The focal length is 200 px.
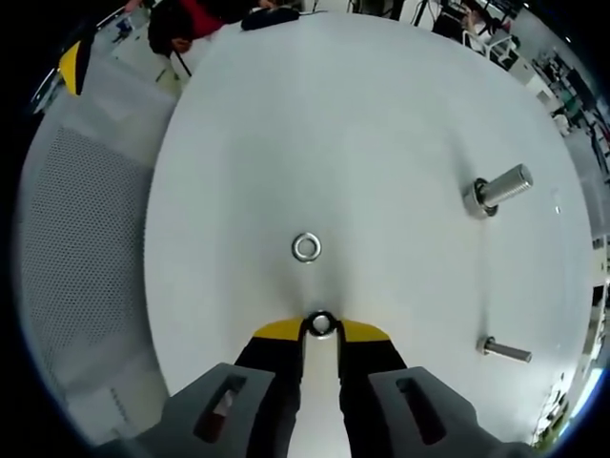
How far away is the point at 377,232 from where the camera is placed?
0.425 feet

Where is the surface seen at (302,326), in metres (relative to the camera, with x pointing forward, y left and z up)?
(0.094, 0.005, -0.047)

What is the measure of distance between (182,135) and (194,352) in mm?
191

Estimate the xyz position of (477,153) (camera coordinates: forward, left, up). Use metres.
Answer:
(0.147, -0.172, 0.084)

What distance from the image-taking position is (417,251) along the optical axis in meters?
0.127

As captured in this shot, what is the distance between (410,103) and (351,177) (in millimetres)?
118

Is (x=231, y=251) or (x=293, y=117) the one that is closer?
(x=231, y=251)

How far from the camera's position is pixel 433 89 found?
166mm

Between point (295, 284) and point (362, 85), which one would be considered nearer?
point (295, 284)

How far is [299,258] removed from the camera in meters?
0.126

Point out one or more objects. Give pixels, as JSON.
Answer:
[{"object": "tiny silver washer ring", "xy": [323, 323]}, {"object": "thin silver bolt", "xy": [505, 350]}]

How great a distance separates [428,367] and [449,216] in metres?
0.118

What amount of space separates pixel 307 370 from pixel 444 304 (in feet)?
0.351

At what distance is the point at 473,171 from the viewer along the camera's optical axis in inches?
5.59

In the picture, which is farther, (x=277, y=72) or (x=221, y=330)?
(x=277, y=72)

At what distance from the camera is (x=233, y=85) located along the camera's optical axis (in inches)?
6.41

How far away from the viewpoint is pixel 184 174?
0.460ft

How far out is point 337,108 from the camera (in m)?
0.152
